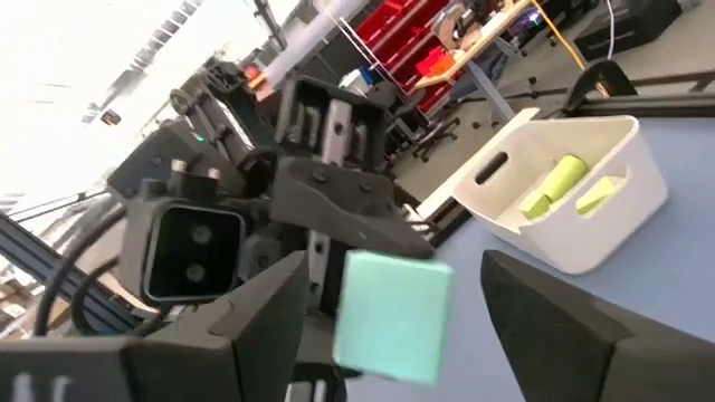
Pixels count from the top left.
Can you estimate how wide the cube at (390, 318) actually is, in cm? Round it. 3
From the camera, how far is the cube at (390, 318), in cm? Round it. 10
